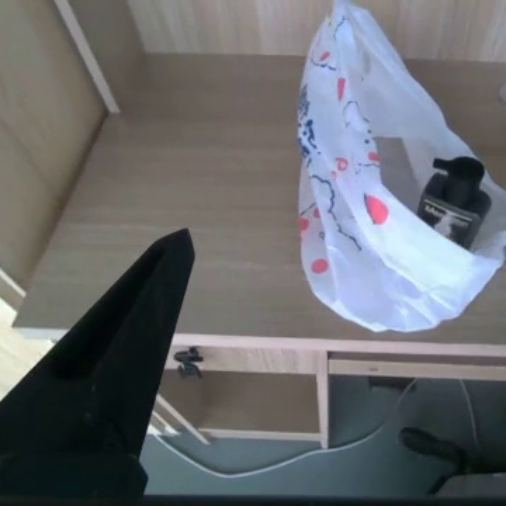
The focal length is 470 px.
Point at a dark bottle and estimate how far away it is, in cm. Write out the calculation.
Position in the image: (454, 205)
Endpoints: (429, 183), (487, 212)
Size in the image = sqrt((487 - 429)^2 + (212 - 183)^2) = 65 px
True size: about 6.0 cm
Distance from the camera = focal length * true size / size in the image = 470 * 6.0 / 65 = 43.4 cm
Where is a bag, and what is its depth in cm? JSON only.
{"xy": [394, 276], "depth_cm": 43.9}
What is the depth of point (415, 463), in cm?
106.6
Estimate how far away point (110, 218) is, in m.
0.549
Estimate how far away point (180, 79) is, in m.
0.697
